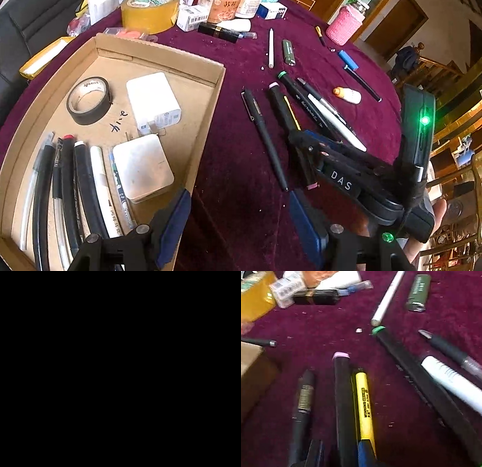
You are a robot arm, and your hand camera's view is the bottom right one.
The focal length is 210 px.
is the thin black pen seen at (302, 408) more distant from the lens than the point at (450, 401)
Yes.
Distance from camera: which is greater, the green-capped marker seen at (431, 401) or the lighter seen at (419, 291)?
The lighter.
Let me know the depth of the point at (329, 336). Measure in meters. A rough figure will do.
0.23 meters.
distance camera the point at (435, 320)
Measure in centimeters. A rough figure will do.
21 centimeters.
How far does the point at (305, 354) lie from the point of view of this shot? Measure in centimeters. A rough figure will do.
22 centimeters.
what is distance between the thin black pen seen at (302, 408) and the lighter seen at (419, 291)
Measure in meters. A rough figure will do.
0.18 meters.
